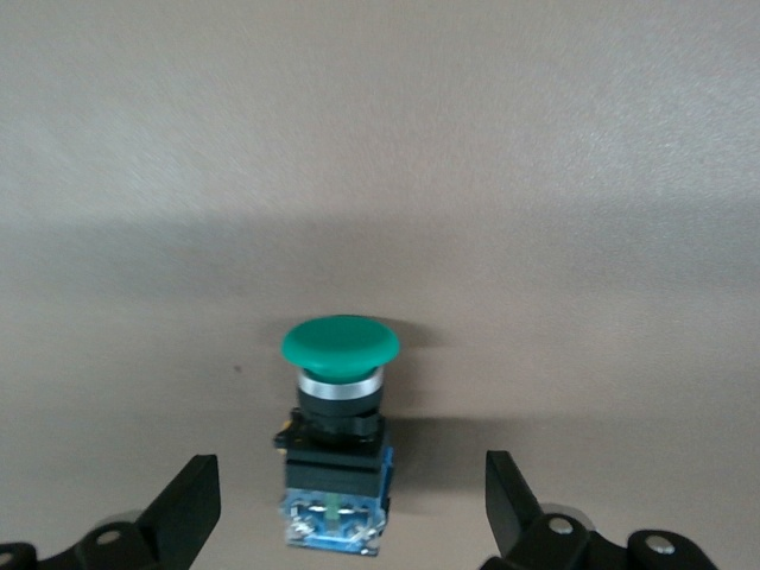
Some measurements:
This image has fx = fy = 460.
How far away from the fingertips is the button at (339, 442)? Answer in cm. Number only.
1.7
